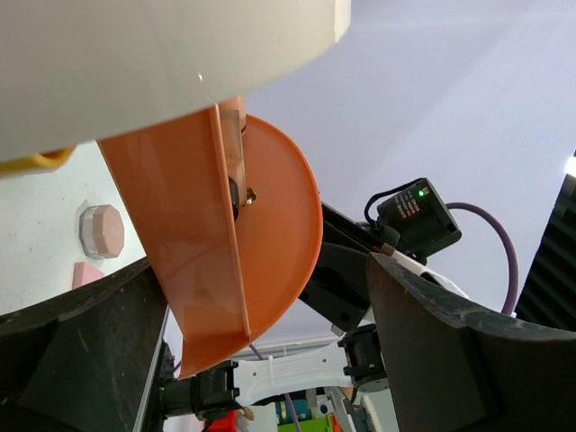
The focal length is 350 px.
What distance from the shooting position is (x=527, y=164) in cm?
80.1

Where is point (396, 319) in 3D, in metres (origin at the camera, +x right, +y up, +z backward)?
(0.036, -0.032, -0.111)

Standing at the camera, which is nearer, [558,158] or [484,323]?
[484,323]

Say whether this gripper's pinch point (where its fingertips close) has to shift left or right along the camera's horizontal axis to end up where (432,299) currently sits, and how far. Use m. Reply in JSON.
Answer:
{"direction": "right", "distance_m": 0.045}

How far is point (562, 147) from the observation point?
79.2 cm

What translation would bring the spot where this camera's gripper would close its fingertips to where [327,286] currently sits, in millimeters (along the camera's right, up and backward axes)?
(38, -31, -100)

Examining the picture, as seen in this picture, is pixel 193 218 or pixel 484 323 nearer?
pixel 484 323

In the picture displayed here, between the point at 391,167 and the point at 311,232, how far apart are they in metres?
0.628

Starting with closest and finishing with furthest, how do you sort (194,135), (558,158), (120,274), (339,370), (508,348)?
(508,348), (194,135), (120,274), (339,370), (558,158)

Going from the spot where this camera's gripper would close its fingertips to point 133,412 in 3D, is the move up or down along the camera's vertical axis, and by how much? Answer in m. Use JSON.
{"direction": "down", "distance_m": 0.045}

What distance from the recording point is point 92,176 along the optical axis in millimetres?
469

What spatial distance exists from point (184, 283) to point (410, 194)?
0.250 meters

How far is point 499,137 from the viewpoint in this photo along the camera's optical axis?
75.9 cm

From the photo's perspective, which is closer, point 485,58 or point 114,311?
point 114,311

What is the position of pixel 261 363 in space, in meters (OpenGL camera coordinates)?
(-0.034, -0.245, -0.600)

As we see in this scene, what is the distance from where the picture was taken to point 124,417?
106 mm

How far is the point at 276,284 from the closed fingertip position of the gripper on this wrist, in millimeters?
21

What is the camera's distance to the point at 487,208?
846 millimetres

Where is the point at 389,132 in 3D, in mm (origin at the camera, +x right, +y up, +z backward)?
(222, 178, -723)

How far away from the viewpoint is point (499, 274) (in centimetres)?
95.5

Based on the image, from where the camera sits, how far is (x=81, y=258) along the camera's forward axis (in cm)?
41.5

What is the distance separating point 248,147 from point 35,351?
192 millimetres

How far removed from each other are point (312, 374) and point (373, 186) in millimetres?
414

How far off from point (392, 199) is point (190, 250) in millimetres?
254

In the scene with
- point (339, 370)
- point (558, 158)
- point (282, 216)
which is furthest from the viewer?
point (558, 158)

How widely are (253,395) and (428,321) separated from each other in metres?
0.564

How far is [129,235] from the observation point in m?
0.577
